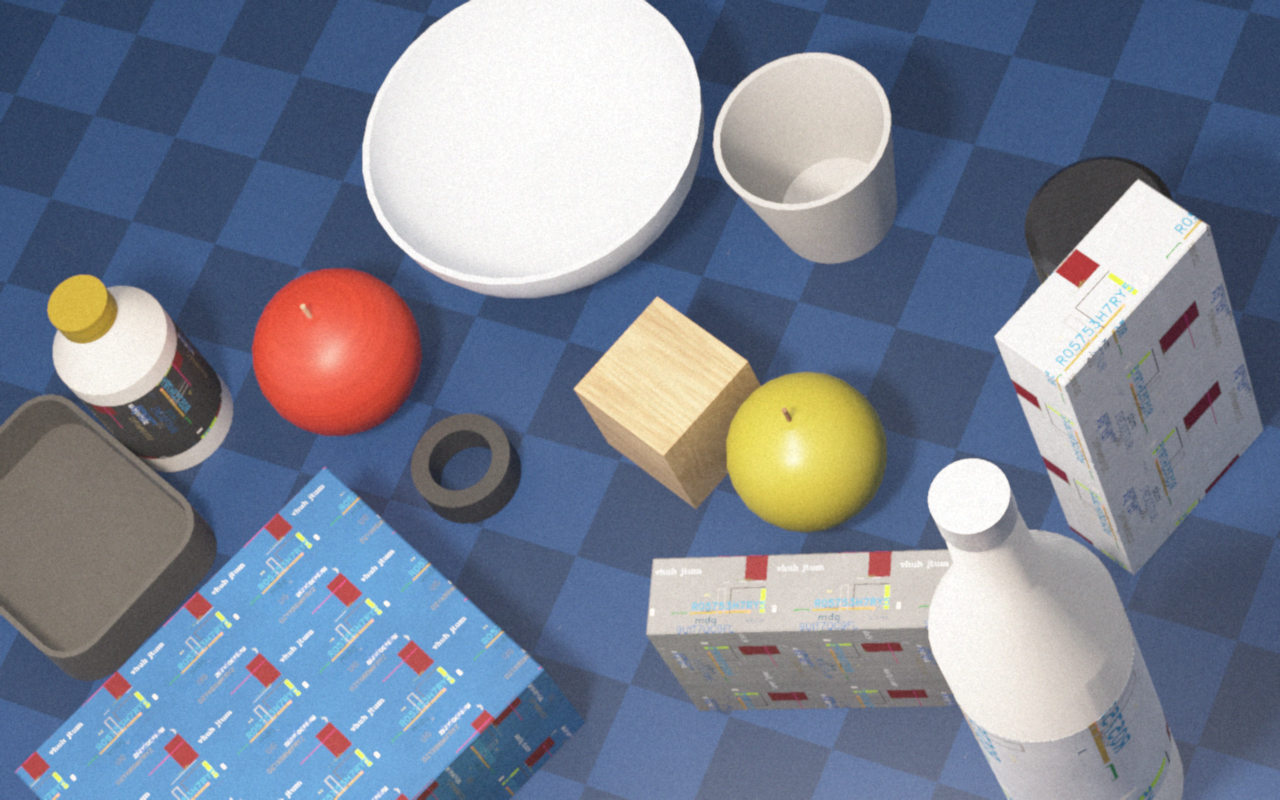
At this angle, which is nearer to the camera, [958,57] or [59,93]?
[958,57]

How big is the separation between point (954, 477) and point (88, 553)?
59.1cm

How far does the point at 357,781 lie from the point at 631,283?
0.301 meters

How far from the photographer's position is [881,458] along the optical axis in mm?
1589

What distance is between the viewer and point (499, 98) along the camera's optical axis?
176.1 centimetres

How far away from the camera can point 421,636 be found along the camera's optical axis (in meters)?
1.578

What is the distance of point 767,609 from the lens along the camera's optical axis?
4.949ft

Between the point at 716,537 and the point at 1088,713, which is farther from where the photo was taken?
the point at 716,537

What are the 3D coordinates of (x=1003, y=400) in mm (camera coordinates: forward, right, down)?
(1627, 169, 0)

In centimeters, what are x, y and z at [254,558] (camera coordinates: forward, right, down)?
(162.0, -17.9, 7.3)

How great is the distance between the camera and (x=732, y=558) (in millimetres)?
1524

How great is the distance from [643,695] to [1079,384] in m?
0.299

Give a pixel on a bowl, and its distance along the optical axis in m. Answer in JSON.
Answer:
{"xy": [535, 142], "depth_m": 1.758}

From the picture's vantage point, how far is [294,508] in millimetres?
1626

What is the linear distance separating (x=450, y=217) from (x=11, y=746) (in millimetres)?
336

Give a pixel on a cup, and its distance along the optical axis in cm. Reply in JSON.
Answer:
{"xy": [812, 154], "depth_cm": 170.3}

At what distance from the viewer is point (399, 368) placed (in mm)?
1670

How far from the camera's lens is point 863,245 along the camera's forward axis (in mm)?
1673
